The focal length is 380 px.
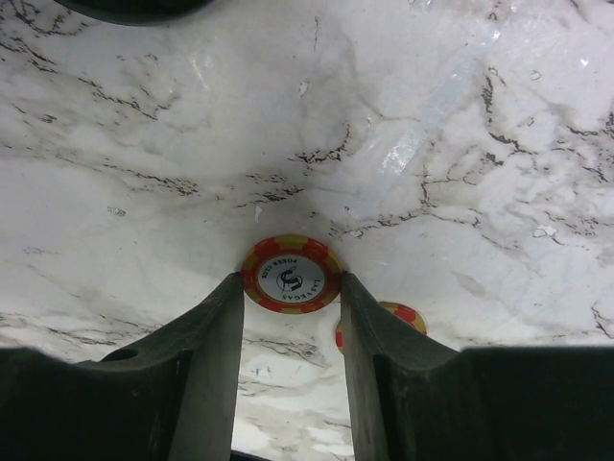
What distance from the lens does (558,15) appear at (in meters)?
0.096

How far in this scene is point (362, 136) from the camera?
11.6 cm

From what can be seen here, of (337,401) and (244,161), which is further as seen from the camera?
(337,401)

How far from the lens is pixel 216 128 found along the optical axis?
0.116 meters

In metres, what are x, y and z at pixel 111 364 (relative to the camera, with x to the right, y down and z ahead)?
(-0.034, 0.023, 0.065)

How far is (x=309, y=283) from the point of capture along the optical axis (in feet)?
0.488

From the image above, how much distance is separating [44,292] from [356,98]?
0.500ft

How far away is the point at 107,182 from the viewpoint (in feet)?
0.421

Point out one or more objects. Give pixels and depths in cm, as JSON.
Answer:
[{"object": "red-and-yellow poker chip", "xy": [291, 274], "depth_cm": 14.6}]

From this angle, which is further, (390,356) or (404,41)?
(404,41)

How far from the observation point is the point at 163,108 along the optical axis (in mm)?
113

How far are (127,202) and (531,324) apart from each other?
17.1cm

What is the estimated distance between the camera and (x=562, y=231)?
0.134 m

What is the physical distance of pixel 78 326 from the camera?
173mm

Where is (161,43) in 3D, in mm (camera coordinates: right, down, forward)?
(-41, -52, 102)

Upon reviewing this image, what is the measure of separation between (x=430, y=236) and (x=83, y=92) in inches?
4.80
